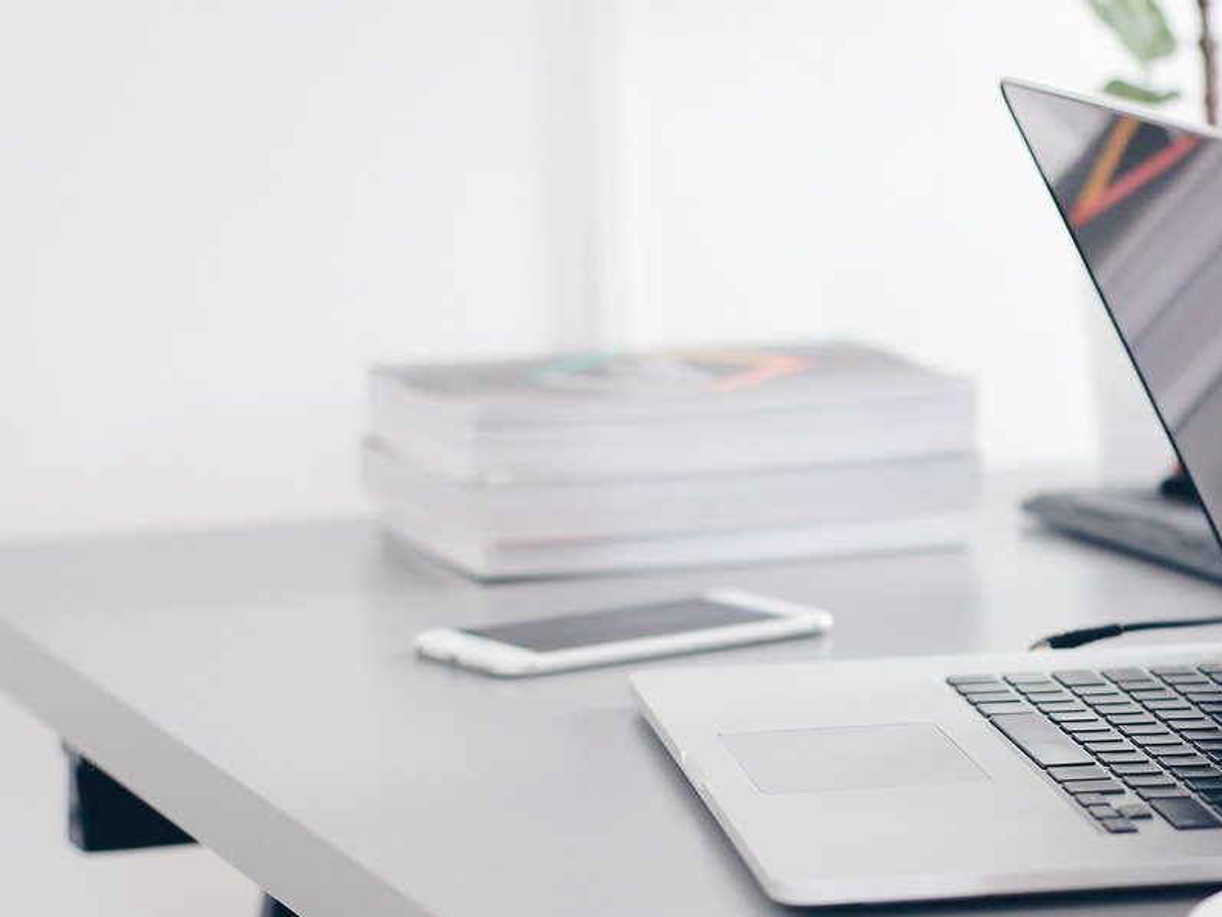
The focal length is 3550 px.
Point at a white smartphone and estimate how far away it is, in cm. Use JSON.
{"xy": [621, 635], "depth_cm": 153.8}
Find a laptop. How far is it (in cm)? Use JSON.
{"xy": [1135, 709], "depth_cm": 134.4}
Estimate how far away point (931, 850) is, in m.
1.16
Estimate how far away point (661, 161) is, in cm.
214.7
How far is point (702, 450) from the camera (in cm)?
176.8
